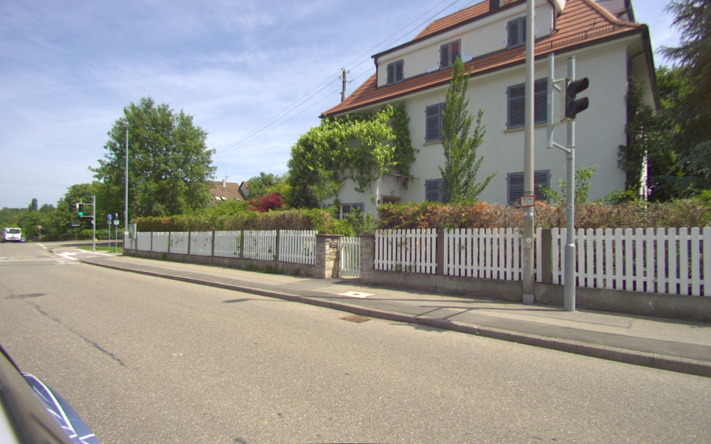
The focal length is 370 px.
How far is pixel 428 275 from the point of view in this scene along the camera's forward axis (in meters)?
8.60

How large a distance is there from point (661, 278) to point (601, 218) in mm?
1392

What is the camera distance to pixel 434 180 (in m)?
15.0

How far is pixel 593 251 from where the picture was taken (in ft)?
20.7

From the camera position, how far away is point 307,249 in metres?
11.2

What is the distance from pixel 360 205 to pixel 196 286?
705 centimetres

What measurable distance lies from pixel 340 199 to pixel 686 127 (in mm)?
12304

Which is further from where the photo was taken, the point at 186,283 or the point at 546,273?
the point at 186,283

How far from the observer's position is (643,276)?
22.0 ft

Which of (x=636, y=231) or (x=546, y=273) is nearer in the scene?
(x=636, y=231)

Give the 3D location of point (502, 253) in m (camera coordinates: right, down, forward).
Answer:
(3.09, 0.64, 7.48)

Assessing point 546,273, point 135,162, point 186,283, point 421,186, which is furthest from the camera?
point 135,162

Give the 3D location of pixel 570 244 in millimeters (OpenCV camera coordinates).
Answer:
(3687, 379, 6163)

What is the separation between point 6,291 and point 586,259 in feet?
44.6

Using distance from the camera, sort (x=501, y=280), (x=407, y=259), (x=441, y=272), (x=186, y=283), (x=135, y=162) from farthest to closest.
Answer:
1. (x=135, y=162)
2. (x=186, y=283)
3. (x=407, y=259)
4. (x=441, y=272)
5. (x=501, y=280)

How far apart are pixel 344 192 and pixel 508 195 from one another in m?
6.52

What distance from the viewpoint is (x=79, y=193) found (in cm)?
6066

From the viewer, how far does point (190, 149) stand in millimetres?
39033

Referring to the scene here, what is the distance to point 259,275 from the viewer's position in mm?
12481

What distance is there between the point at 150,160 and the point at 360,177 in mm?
31569

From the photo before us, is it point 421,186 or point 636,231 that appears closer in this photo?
point 636,231

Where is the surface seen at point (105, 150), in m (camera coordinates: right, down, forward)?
(-24.77, -6.91, 37.49)

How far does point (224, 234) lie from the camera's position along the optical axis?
14.7m
